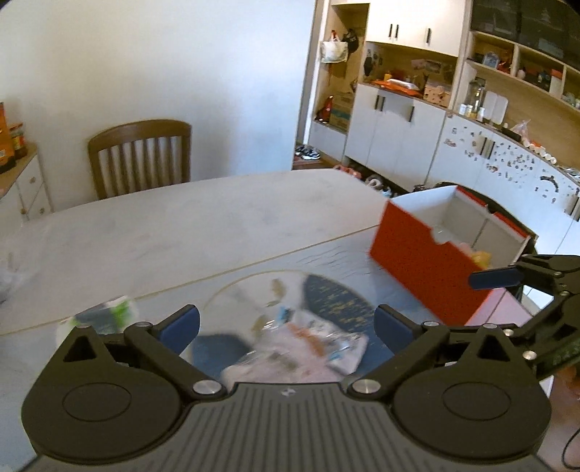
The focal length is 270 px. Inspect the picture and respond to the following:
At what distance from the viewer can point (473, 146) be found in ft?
5.05

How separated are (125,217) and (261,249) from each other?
269 mm

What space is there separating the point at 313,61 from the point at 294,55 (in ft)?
6.17

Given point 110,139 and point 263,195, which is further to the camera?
point 110,139

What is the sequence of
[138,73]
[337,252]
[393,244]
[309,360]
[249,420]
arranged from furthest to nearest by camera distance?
[138,73], [337,252], [393,244], [309,360], [249,420]

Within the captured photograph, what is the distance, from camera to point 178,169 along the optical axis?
111.4 centimetres

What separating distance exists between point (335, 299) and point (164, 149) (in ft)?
3.36

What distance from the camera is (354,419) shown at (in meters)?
0.05

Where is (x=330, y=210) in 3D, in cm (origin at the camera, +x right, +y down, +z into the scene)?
(8.9, -6.7, 56.0)

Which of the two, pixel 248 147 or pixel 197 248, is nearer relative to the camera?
pixel 197 248

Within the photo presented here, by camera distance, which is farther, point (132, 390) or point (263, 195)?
point (263, 195)

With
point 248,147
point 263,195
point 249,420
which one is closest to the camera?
point 249,420

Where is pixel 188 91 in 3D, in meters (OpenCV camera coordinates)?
(-0.419, -0.636, 0.963)

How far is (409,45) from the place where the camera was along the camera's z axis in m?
1.66

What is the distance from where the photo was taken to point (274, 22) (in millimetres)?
939

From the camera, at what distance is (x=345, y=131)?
102.70 inches

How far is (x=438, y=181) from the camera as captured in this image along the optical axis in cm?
188.4

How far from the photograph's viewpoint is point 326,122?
9.220 feet

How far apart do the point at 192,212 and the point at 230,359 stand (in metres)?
0.31

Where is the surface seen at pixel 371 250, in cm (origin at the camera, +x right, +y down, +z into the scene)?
(14.1, 1.4, 44.1)

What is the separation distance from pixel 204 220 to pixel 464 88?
7.313 feet

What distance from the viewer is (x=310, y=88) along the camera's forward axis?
276.2 centimetres

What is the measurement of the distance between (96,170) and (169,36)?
0.61 m
